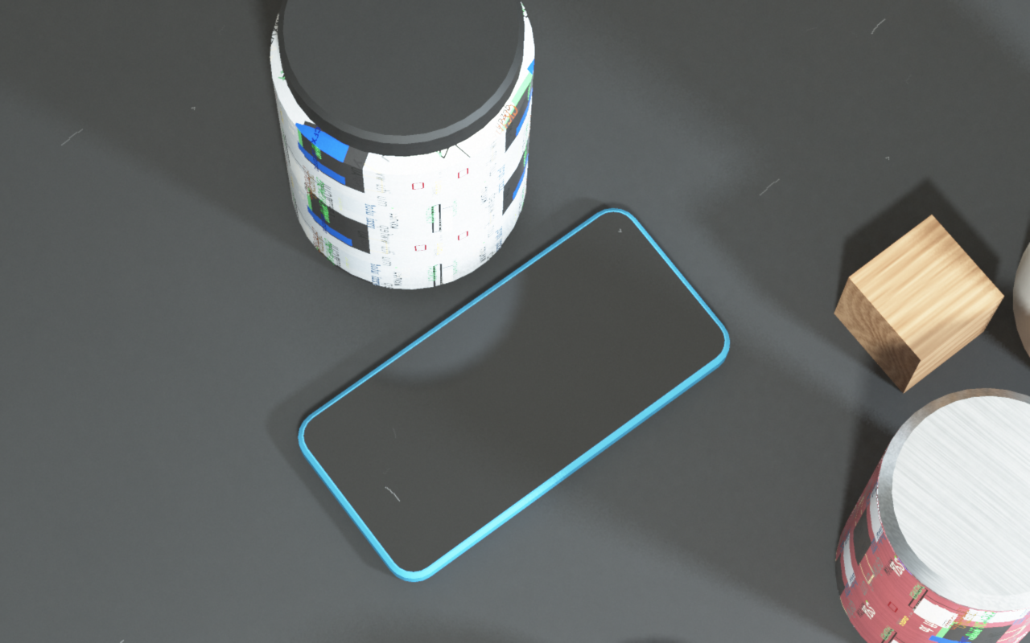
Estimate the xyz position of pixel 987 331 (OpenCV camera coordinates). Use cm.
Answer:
(17.5, 0.4, 98.1)

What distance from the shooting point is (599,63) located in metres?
1.01

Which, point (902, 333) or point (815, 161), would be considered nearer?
point (902, 333)

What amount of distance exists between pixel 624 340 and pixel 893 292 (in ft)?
0.33

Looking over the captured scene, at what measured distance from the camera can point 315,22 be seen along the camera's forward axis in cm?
86.6

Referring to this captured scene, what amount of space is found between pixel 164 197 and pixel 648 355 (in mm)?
191

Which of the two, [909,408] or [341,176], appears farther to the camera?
[909,408]

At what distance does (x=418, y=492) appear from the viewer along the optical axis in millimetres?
949

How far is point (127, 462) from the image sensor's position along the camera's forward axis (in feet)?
3.15

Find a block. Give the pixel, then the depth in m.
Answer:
[917, 303], 0.943 m

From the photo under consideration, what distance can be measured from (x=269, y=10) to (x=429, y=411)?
0.575 ft

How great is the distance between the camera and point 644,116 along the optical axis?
3.303ft

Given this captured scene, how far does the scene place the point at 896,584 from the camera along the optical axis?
0.86 meters

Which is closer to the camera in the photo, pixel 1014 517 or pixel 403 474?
pixel 1014 517

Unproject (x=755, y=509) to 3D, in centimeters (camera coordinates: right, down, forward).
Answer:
(8.7, 6.8, 95.7)

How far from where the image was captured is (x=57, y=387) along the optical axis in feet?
3.17

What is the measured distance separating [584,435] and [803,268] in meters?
0.11

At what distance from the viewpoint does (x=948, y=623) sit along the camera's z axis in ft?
2.83
